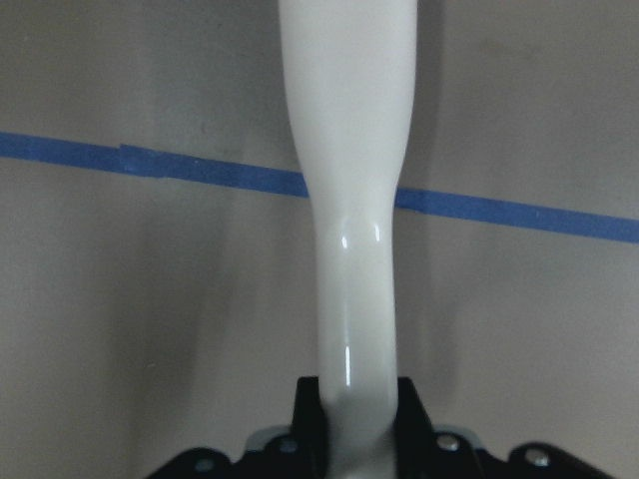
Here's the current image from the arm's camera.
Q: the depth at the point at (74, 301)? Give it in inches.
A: Approx. 7.8 inches
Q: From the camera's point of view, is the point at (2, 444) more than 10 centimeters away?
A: Yes
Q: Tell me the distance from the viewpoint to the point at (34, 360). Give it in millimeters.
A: Approx. 204 millimeters
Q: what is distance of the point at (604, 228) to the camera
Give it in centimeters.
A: Approx. 19.9 centimeters
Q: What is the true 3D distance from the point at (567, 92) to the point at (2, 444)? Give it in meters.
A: Approx. 0.292 meters
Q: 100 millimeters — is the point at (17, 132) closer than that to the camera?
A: No
